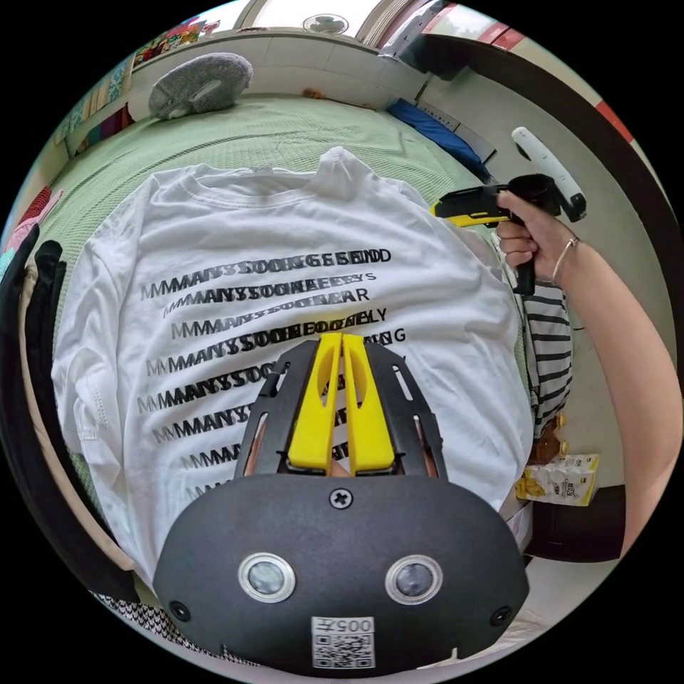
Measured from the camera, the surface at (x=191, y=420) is 4.8 in away.
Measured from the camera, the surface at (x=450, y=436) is 7.7 in away.
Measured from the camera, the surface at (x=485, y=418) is 8.5 in away.
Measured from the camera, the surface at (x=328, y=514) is 1.7 in away.
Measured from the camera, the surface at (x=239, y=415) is 5.3 in away.
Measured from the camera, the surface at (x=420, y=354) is 7.8 in away.
